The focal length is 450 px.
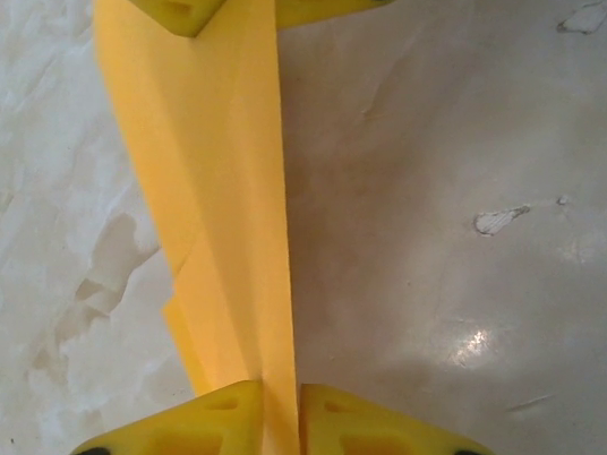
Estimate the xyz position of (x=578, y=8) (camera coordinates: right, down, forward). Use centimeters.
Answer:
(6.5, -5.2, 11.0)

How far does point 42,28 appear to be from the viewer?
0.674ft

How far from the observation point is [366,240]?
0.403 feet

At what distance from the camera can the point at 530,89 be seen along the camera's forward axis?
112 millimetres

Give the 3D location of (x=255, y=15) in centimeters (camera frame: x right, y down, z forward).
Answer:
(-0.7, -3.2, 6.8)

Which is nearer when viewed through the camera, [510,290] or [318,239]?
[510,290]

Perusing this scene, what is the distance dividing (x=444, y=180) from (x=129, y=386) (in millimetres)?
122

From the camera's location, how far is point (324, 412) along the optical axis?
0.249ft

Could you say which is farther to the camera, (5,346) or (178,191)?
(5,346)

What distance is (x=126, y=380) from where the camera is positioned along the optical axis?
0.494 ft

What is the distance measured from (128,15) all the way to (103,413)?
13.7cm

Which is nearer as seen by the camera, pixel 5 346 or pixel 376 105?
pixel 376 105

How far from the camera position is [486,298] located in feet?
0.35

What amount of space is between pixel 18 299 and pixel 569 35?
8.39 inches

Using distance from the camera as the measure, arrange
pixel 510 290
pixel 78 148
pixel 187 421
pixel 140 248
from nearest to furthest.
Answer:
pixel 187 421
pixel 510 290
pixel 140 248
pixel 78 148

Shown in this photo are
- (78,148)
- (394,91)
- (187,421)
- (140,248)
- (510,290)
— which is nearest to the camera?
(187,421)

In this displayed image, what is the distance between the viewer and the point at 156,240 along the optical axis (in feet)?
0.51

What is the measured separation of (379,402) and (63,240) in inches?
5.44

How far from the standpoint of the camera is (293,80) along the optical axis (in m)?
0.14

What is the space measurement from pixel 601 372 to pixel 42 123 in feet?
0.72

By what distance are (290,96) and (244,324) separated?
7.2cm

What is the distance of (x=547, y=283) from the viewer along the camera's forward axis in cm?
10.3

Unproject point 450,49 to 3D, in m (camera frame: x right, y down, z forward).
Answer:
(0.039, -0.047, 0.122)
